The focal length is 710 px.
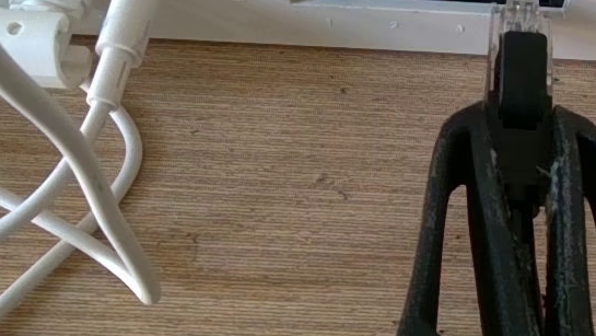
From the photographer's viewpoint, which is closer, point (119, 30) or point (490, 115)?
point (490, 115)

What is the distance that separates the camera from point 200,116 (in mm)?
176

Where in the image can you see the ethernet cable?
(519, 81)

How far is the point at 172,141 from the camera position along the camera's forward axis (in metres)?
0.174

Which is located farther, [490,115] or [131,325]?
[131,325]

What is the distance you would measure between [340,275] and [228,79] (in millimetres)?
59

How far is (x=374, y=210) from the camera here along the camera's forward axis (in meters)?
0.156

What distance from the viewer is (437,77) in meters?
0.170

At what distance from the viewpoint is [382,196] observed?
0.515 feet

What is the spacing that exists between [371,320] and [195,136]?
0.203 ft

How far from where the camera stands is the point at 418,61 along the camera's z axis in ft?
0.568

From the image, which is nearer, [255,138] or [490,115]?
[490,115]

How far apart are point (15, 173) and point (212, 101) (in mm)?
46

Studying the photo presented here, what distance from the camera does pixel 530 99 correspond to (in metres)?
0.113

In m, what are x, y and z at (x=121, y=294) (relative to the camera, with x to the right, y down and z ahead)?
(-0.036, 0.027, 0.159)

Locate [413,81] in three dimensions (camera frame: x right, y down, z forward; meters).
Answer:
(0.029, -0.021, 0.170)

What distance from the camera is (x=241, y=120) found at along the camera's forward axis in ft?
0.568
